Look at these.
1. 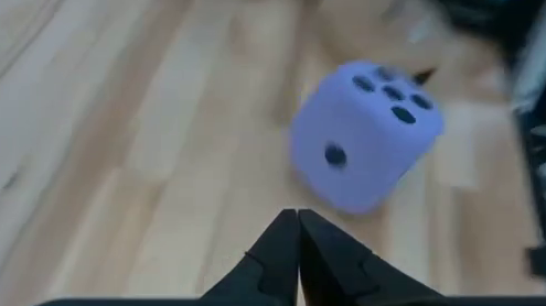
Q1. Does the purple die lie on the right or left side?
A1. Right

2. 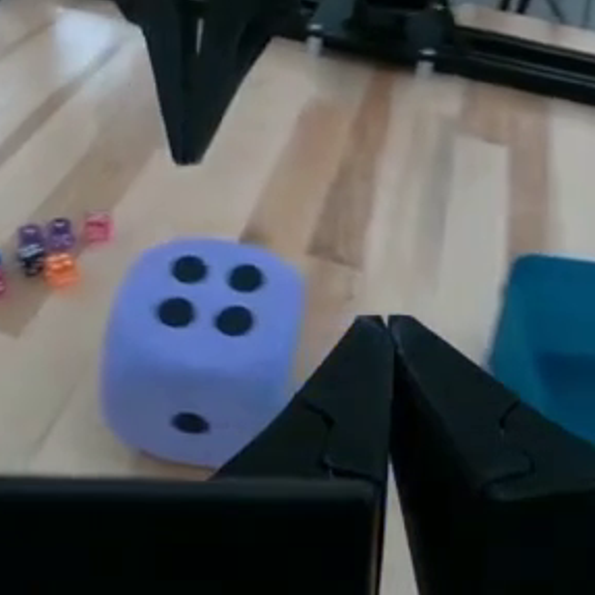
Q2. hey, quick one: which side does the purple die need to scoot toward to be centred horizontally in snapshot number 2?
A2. Right

